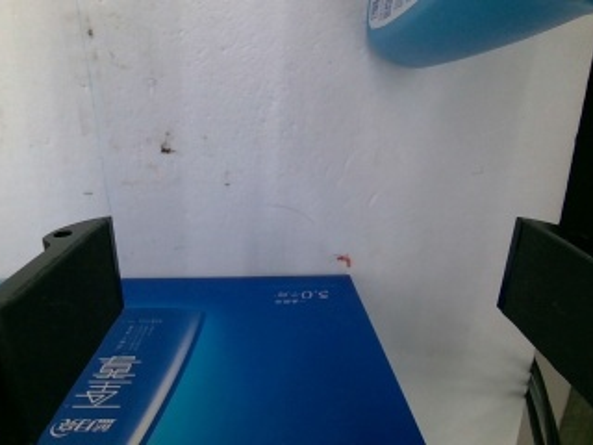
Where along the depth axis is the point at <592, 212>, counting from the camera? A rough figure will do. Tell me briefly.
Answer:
Maybe 315 mm.
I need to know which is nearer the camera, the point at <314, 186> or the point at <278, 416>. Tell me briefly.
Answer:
The point at <278, 416> is closest.
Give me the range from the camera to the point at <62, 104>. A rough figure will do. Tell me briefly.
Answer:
Looks like 228 mm.
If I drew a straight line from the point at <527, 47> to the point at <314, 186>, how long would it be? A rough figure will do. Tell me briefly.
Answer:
Somewhere around 149 mm.
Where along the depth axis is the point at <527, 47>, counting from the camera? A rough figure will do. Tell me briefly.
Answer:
Close to 243 mm.
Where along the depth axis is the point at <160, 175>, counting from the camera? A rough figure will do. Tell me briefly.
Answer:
Looks like 244 mm.
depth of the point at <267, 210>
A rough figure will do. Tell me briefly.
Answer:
It's roughly 257 mm from the lens.
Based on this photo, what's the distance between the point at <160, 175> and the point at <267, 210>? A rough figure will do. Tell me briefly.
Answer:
They're about 71 mm apart.
